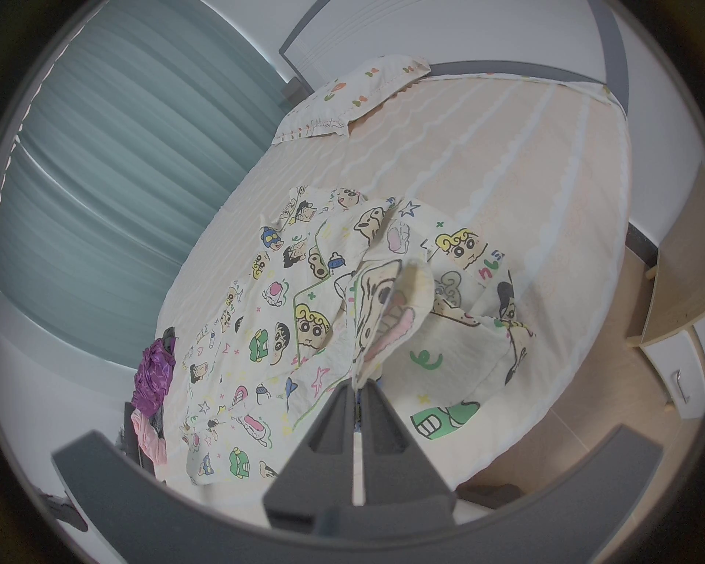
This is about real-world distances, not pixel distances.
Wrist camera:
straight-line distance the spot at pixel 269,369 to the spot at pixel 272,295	4 inches.
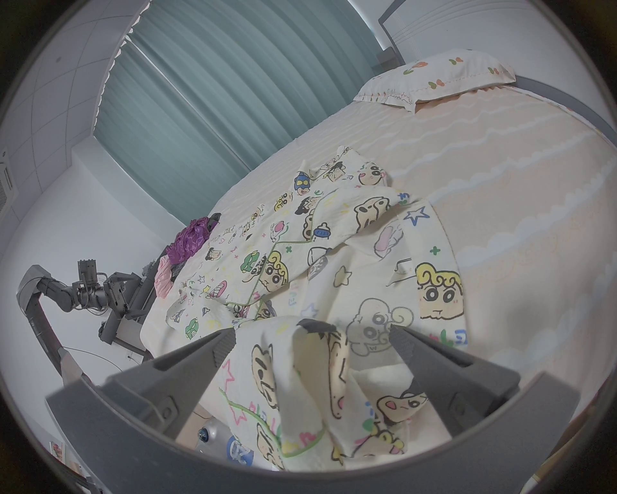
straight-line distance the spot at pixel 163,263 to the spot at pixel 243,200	22 inches.
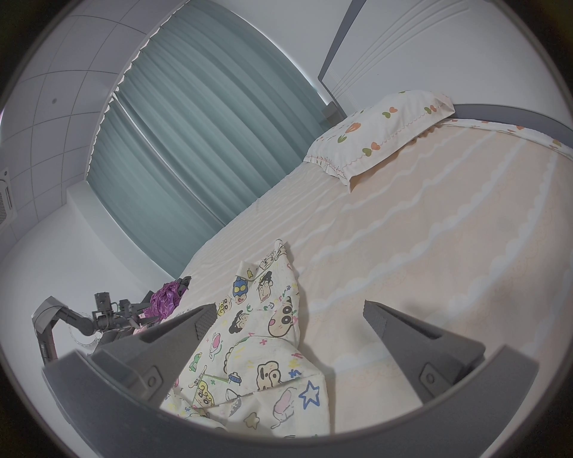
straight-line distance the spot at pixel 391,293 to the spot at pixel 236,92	68 inches.
